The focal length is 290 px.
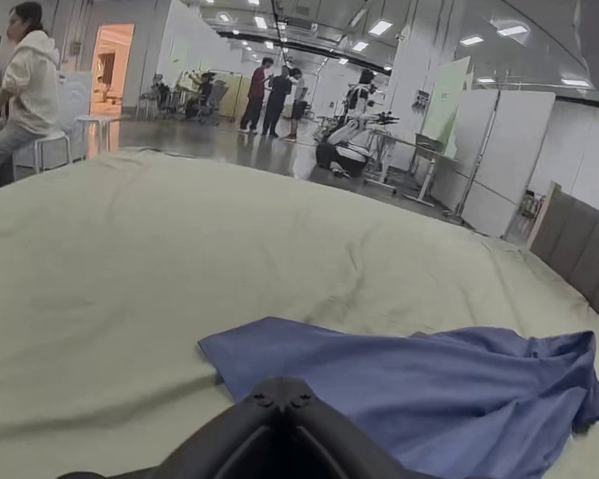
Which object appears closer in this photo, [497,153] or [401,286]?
[401,286]

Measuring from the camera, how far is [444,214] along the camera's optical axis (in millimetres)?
3502

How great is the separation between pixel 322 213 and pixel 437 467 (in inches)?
26.99

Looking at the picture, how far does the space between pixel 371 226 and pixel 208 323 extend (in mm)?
593

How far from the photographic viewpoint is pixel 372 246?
26.10 inches

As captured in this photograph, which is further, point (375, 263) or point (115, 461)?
point (375, 263)

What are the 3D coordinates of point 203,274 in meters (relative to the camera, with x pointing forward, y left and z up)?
(0.406, 0.139, -0.049)

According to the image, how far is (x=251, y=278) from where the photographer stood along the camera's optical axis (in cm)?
42.7

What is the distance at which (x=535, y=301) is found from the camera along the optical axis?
0.637 metres

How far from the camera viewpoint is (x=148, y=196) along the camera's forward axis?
62.0 centimetres

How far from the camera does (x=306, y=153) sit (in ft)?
16.869

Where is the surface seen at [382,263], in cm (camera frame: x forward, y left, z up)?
(59.2, -17.3, -4.9)

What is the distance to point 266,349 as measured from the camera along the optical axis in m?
0.290

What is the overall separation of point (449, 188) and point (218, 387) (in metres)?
4.242

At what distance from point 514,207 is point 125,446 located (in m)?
3.269

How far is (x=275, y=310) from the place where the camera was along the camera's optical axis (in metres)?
0.370

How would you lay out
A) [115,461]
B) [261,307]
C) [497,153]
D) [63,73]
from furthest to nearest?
[497,153], [63,73], [261,307], [115,461]
